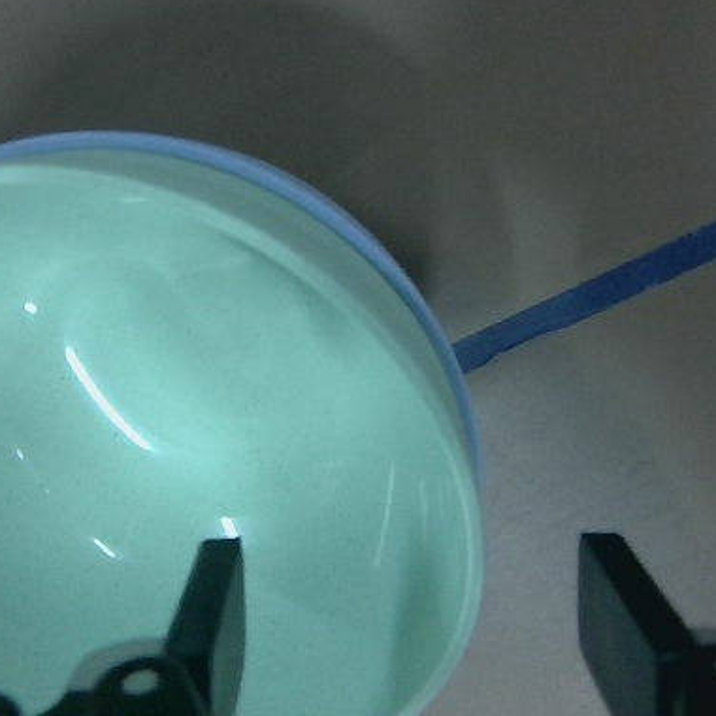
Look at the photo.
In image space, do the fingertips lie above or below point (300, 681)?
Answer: In the photo, the fingertips are above point (300, 681).
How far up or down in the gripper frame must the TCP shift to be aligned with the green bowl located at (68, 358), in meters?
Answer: 0.023 metres up relative to the gripper axis.
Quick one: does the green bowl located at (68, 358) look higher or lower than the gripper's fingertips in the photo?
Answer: In the photo, the green bowl located at (68, 358) appears higher than the gripper's fingertips.
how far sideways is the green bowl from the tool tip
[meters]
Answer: Roughly 0.087 metres to the left for the green bowl.
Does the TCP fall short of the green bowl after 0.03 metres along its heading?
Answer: yes
